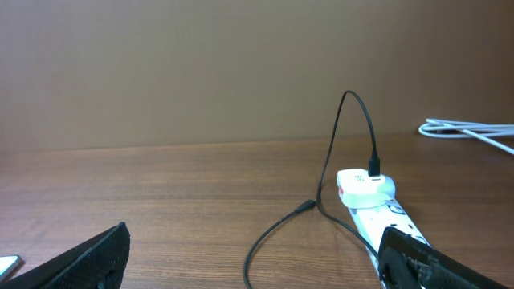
- how far sideways is the white adaptor at (366, 192) from the tool tip
Measure in centimetres. Tell me briefly.
- Should be 14.2 centimeters to the right.
- How far left or right, up or down, and forward or back must the fingertips move to reach the phone? Measure in centimetres. Tell me briefly.
- Move 32.0 centimeters to the left, 21.5 centimeters down and 17.4 centimeters forward.
- Tell me how far into the scene the white adaptor at (366, 192) sits, measured from the camera. Measure in centimetres. Tell me briefly.
- That's 33.1 centimeters.
